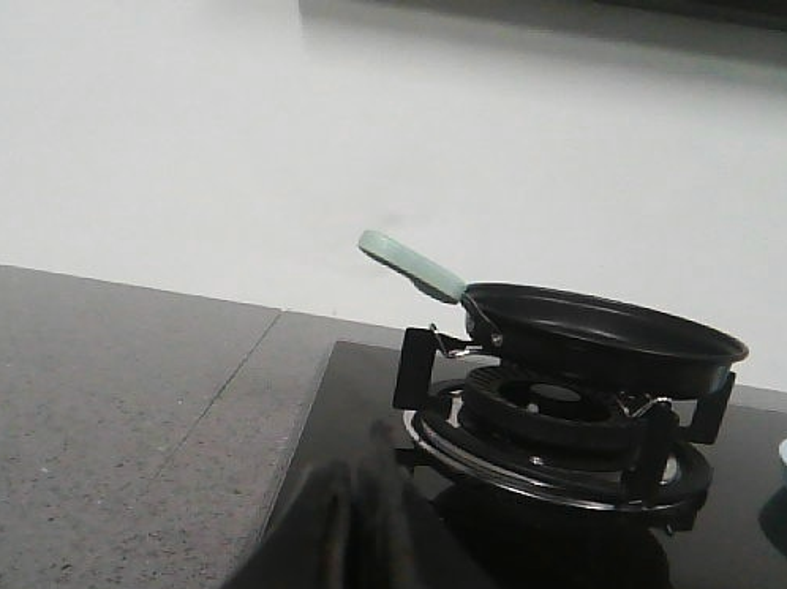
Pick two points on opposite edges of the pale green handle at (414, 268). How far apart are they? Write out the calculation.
Real span ~ 6.3 cm
Edges: (360, 236), (461, 297)
Apparent span = sqrt((461 - 360)**2 + (297 - 236)**2) = 118 px
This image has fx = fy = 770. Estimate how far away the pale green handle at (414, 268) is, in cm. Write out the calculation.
Distance from the camera = focal length * real span / apparent span = 770 * 6.3 / 118 = 41.1 cm
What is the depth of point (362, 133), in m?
0.700
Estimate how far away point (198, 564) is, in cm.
30.8
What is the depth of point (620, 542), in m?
0.370
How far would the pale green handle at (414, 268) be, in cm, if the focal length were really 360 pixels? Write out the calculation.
Distance from the camera = focal length * real span / apparent span = 360 * 6.3 / 118 = 19.2 cm
